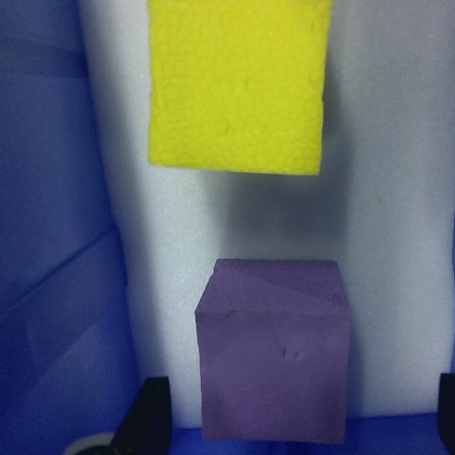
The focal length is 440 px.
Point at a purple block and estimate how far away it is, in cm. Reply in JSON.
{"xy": [275, 351], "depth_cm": 17.1}
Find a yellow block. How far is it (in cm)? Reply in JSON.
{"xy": [238, 84], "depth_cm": 14.5}
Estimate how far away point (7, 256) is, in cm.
14.7
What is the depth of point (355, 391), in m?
0.25
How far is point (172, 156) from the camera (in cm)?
15.4
